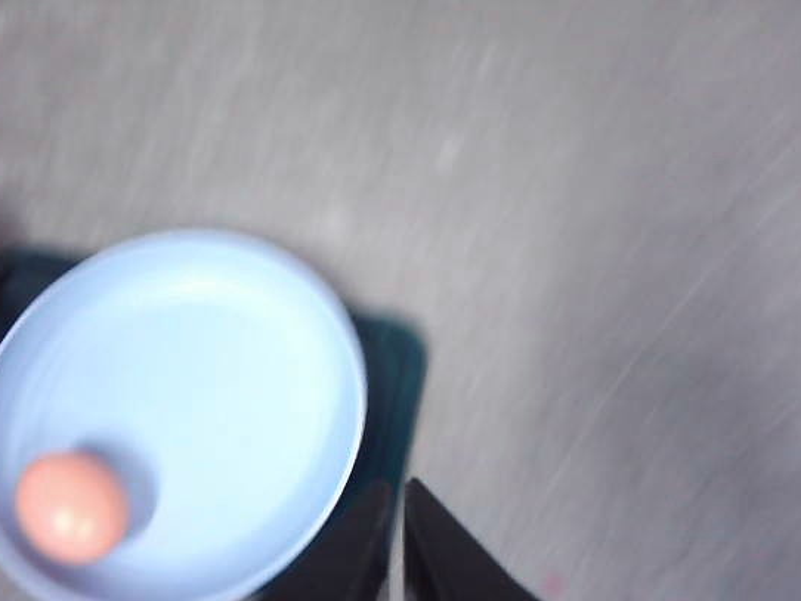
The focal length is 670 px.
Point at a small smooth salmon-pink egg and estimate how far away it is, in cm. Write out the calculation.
Pixel: (71, 496)
Edge pixels: (71, 452), (71, 563)
Span in the image = 563 - 452 = 111 px
Real span ≈ 5.2 cm
Depth = focal length × real span / span in the image = 670 × 5.2 / 111 = 31.4 cm
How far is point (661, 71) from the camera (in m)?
0.495
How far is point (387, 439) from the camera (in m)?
0.371
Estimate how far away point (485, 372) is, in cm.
39.4
